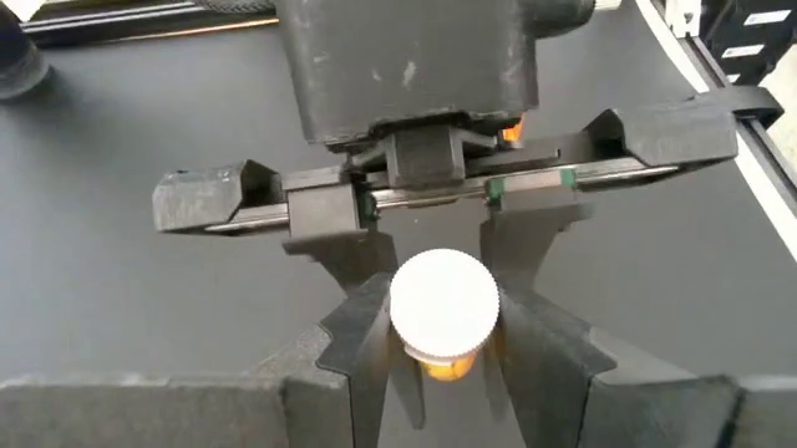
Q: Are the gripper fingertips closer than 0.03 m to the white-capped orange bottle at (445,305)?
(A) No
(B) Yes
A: B
